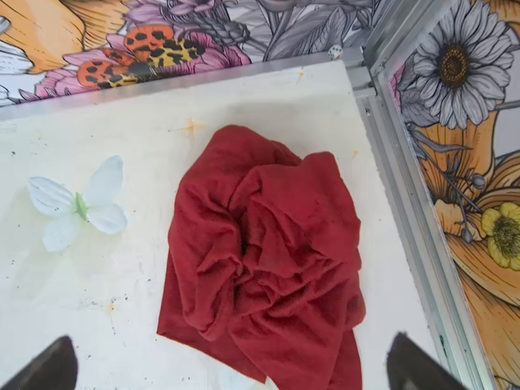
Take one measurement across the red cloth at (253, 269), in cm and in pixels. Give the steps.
Actual span ≈ 18.2 cm
Opposite edges: (167, 259), (359, 282)
Apparent span = √((359 − 167)² + (282 − 259)²) = 193 px
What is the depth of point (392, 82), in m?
0.432
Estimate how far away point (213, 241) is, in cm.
28.0
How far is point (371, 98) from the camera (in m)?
0.410
